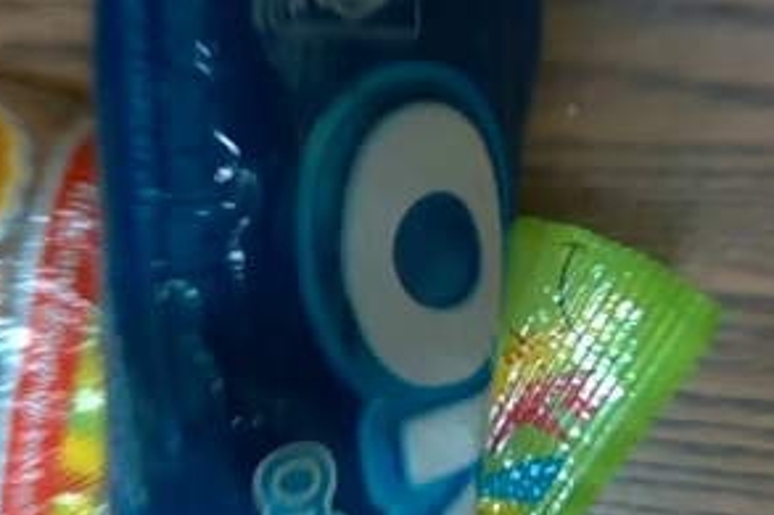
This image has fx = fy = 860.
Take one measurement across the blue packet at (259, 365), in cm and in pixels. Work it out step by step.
Actual span ~ 4.2 cm
Opposite edges: (109, 365), (490, 365)
Span in the image = 490 - 109 = 381 px
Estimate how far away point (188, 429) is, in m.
0.093
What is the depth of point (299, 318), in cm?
8.6
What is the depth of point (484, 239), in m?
0.092
